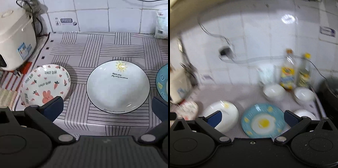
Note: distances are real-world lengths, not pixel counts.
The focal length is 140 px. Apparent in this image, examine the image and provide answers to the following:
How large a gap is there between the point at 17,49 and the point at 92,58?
12.52 inches

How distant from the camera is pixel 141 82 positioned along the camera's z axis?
437 millimetres

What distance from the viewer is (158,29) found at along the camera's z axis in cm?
52.4

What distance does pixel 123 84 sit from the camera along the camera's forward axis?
1.520 feet

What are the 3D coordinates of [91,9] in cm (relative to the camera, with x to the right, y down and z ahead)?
(2.4, -33.1, 57.1)

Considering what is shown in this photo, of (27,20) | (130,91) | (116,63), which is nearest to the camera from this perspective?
(130,91)

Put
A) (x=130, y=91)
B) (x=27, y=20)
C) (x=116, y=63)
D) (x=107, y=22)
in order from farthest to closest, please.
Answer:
(x=107, y=22) → (x=27, y=20) → (x=116, y=63) → (x=130, y=91)

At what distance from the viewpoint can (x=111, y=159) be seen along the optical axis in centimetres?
5.1

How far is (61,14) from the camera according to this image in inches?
24.37

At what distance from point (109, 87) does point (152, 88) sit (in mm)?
147

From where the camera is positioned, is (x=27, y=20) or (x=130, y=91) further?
(x=27, y=20)

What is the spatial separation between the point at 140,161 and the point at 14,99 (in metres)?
0.557

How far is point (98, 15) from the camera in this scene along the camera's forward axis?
1.929ft

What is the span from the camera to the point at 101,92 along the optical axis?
46.2cm

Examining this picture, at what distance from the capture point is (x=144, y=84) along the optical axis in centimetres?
42.6

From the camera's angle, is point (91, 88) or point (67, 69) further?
point (67, 69)

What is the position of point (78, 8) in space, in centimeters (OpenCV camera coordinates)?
(-3.4, -33.8, 57.6)

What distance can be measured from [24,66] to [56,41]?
0.198 meters

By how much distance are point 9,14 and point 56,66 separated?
335mm

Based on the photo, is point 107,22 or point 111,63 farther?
point 107,22

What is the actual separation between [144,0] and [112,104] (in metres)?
0.442

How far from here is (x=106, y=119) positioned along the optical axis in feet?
1.346

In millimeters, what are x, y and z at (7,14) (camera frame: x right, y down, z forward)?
(-366, -298, 519)
